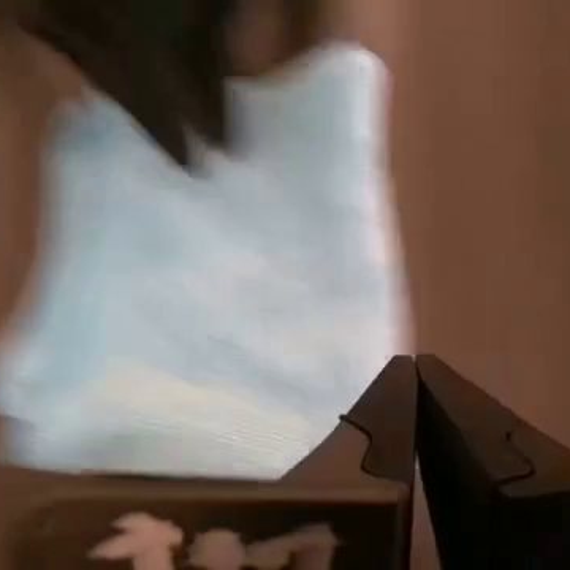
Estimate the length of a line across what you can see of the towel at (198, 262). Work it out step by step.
Physical span ≈ 16.3 cm
Endpoints: (37, 262), (396, 262)
Span in the image = 396 − 37 = 359 px
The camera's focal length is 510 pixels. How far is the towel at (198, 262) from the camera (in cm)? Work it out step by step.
Distance = focal length × physical span ÷ span in the image = 510 × 16.3 ÷ 359 = 23.2 cm
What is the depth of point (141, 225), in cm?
23.9
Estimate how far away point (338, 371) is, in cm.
20.9
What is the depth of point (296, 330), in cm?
21.7
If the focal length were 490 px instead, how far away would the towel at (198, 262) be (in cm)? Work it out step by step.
Distance = focal length × physical span ÷ span in the image = 490 × 16.3 ÷ 359 = 22.2 cm
